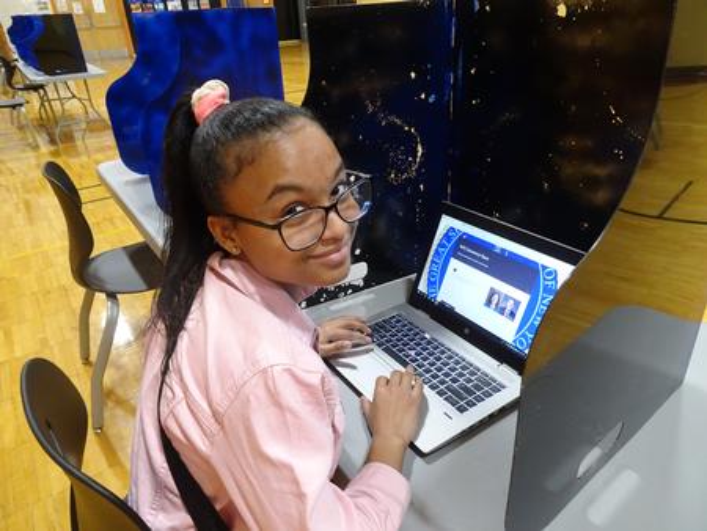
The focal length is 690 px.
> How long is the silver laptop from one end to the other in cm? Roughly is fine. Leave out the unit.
36
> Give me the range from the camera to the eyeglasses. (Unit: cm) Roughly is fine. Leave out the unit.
82
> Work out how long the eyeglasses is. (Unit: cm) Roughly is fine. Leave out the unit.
19
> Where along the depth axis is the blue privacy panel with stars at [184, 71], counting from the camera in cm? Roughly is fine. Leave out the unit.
149
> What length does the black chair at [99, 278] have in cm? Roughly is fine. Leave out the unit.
65
